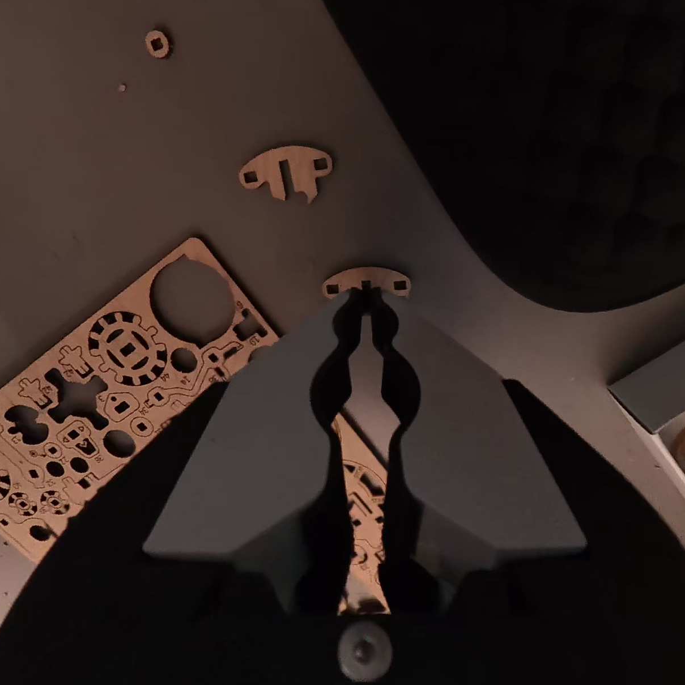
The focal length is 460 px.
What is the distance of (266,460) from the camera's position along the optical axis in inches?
3.12

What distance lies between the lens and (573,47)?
0.114 m

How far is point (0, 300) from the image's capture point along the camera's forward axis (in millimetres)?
182

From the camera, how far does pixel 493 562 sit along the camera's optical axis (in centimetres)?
6.3

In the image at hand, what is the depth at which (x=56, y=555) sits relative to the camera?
0.220 ft

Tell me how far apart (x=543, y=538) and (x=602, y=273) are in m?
0.099

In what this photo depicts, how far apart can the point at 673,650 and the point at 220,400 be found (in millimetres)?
79

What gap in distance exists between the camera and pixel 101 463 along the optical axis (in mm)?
199

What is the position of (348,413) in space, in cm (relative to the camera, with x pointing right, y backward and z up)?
(0.3, -18.2, -2.8)

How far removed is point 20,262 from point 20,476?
94 millimetres

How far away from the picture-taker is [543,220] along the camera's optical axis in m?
0.130

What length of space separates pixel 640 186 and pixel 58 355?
208 millimetres

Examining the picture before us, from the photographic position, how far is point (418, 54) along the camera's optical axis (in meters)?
0.120

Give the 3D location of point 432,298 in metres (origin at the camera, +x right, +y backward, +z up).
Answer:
(0.033, -0.161, 0.016)

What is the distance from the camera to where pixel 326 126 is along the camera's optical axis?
0.146 metres

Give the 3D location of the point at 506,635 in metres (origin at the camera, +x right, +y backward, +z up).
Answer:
(0.019, -0.051, -0.033)
